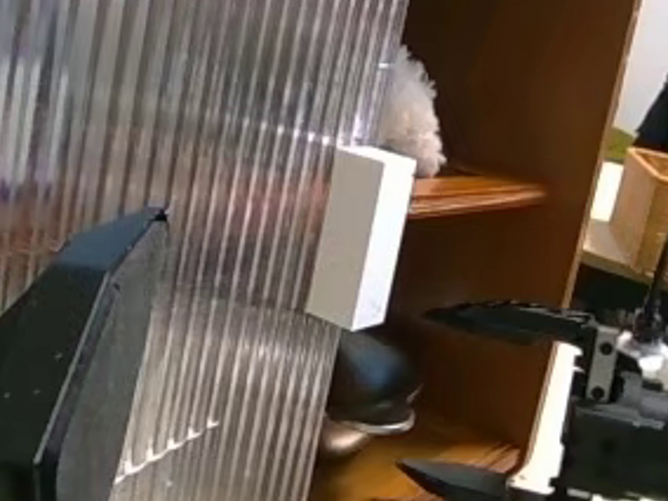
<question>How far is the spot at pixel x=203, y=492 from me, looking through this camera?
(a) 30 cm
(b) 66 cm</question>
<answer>a</answer>
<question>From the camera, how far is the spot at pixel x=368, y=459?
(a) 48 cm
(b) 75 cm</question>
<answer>a</answer>
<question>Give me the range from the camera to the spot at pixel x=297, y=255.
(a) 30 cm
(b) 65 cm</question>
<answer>a</answer>
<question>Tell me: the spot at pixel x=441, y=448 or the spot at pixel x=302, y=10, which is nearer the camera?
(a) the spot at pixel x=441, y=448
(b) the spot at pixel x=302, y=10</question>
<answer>b</answer>
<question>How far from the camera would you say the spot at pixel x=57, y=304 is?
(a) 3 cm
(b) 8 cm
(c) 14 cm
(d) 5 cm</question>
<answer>b</answer>
